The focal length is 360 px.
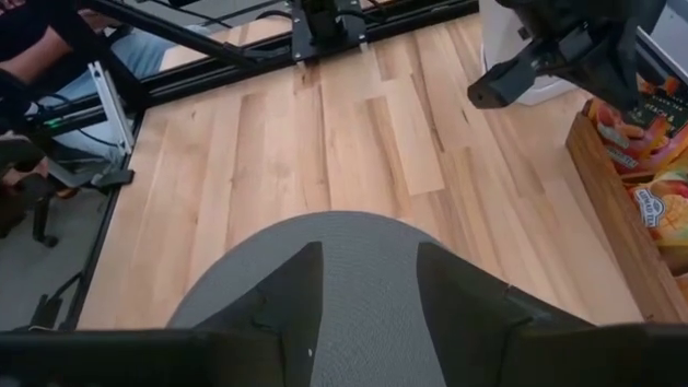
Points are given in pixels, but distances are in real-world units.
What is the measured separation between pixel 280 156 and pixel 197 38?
24.7 cm

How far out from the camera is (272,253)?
0.41 m

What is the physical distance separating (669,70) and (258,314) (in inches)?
20.48

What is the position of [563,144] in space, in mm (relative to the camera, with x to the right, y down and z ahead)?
(245, -54, 395)

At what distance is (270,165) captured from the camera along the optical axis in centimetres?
48.9

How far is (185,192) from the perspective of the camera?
0.50m

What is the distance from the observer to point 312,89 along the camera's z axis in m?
0.56

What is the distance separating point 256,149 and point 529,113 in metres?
0.36

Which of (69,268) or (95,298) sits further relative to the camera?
(69,268)

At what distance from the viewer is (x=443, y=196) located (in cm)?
39.7

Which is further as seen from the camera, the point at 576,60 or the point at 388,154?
the point at 388,154

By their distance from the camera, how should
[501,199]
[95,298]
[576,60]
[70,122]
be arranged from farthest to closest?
[70,122] → [95,298] → [501,199] → [576,60]

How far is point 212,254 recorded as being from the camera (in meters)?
0.43

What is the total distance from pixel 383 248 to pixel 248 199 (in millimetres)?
195

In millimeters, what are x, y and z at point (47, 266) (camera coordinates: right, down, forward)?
(-1344, 330, 1576)

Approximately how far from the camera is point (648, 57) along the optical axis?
408mm

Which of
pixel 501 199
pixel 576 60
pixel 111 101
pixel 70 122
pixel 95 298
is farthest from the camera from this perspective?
pixel 70 122

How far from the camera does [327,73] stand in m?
0.57

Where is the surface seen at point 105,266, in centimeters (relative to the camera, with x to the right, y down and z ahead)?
(-31.8, 9.7, 46.6)

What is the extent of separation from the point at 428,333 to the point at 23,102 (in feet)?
2.64

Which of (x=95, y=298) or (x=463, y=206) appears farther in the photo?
(x=95, y=298)

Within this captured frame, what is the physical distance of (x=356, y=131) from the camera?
19.04 inches

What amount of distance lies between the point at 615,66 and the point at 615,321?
20.7 centimetres
